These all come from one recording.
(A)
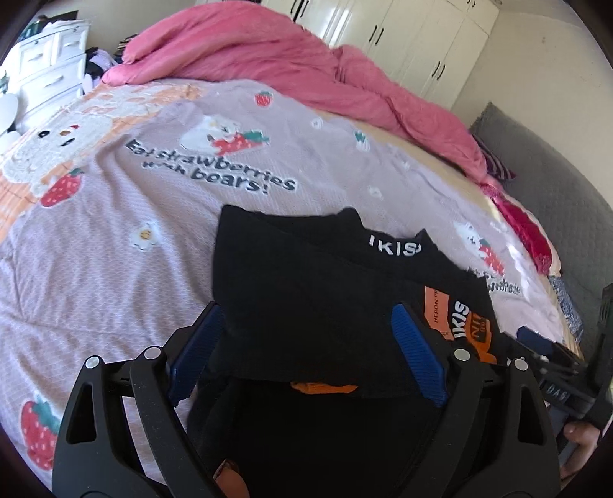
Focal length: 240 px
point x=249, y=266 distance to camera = 0.20 m
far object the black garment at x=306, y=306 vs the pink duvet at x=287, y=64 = the pink duvet
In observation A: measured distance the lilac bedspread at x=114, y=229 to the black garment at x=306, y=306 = 0.20 m
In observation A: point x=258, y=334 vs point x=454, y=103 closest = point x=258, y=334
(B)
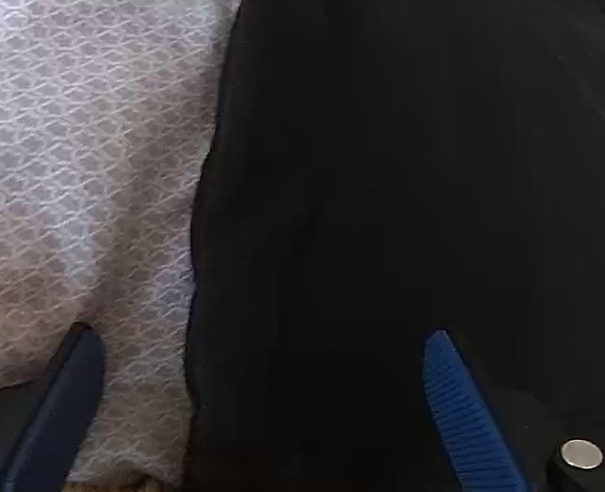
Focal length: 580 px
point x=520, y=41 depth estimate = 0.20 m
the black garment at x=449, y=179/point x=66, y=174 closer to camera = point x=66, y=174
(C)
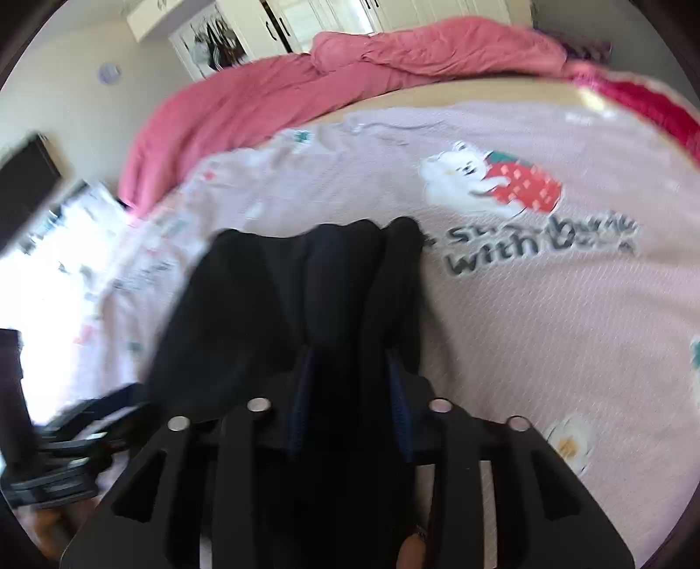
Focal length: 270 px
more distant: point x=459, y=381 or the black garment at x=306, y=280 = the black garment at x=306, y=280
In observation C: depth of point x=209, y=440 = 0.06 m
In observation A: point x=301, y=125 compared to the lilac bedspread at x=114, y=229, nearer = the lilac bedspread at x=114, y=229
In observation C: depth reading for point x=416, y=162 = 0.30 m
